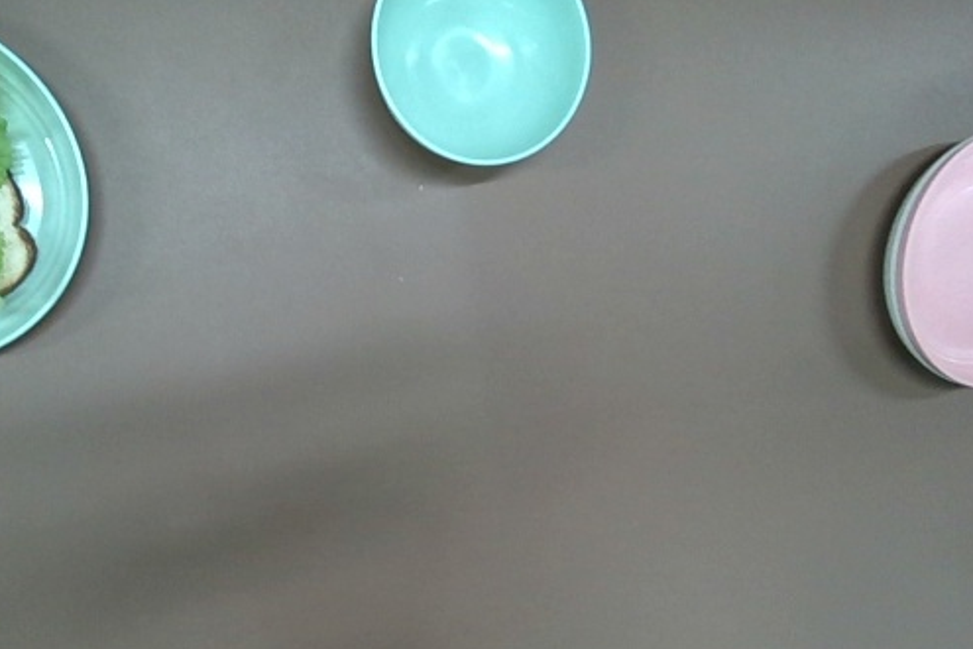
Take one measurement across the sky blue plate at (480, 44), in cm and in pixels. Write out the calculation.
True size ≈ 13.1 cm
Edges: (372, 44), (590, 44)
Size in pixels = 590 - 372 = 218 px
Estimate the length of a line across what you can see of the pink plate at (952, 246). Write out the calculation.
True size ≈ 17.2 cm
Edges: (951, 152), (951, 378)
Size in pixels = 378 - 152 = 226 px
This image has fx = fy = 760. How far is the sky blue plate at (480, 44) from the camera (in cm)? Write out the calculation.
Depth = focal length * true size / size in pixels = 760 * 13.1 / 218 = 45.7 cm
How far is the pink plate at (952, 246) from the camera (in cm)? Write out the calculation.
Depth = focal length * true size / size in pixels = 760 * 17.2 / 226 = 57.8 cm
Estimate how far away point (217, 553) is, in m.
0.517
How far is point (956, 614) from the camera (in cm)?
66.3
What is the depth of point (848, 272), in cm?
58.1
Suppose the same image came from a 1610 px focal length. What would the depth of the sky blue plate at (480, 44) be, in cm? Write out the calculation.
Depth = focal length * true size / size in pixels = 1610 * 13.1 / 218 = 96.7 cm
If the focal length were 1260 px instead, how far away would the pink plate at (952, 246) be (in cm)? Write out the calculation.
Depth = focal length * true size / size in pixels = 1260 * 17.2 / 226 = 95.9 cm
